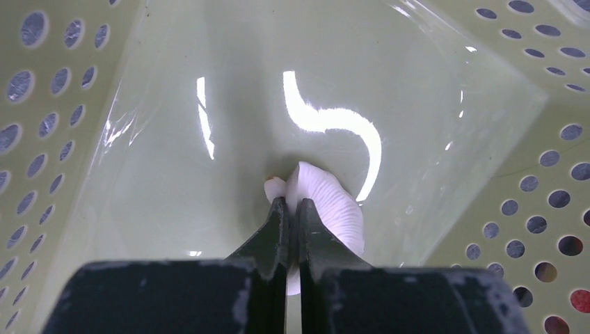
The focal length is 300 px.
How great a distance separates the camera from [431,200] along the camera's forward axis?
169 mm

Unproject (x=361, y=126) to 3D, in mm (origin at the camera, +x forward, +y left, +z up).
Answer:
(145, -30, 20)

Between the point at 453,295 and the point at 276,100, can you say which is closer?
the point at 453,295

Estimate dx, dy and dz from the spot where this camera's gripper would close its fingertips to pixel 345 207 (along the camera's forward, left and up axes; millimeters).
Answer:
(4, -25, -1)

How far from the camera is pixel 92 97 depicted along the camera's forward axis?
0.122m

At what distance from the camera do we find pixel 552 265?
12.2cm

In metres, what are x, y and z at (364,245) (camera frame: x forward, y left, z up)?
(0.174, -0.038, -0.045)

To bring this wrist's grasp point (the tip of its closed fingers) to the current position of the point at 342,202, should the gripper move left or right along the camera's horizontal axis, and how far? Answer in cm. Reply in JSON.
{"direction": "right", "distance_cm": 2.4}

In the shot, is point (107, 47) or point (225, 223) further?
point (225, 223)

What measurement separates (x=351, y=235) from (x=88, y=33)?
0.139 metres

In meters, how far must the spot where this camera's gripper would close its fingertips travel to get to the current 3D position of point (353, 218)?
0.031

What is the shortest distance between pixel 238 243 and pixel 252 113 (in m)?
0.070

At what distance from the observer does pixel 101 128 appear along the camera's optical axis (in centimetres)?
12.8

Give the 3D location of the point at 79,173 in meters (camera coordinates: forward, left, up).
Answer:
(0.134, 0.099, -0.003)

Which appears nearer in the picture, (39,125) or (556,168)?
(39,125)

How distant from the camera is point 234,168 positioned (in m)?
0.144

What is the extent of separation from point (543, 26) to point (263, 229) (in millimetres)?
120

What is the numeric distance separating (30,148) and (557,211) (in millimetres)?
206

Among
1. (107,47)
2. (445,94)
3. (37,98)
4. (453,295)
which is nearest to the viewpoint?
(453,295)

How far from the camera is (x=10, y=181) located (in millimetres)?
99

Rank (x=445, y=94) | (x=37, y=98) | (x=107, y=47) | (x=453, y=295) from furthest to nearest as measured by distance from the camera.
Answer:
(x=445, y=94) → (x=107, y=47) → (x=37, y=98) → (x=453, y=295)

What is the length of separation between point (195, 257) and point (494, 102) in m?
0.174

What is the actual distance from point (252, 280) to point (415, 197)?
0.147 m

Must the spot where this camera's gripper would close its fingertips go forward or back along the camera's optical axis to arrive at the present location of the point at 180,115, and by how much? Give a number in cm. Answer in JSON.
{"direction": "back", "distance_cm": 1.8}

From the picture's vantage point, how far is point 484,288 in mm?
32

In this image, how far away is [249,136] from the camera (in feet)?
0.456

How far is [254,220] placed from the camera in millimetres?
156
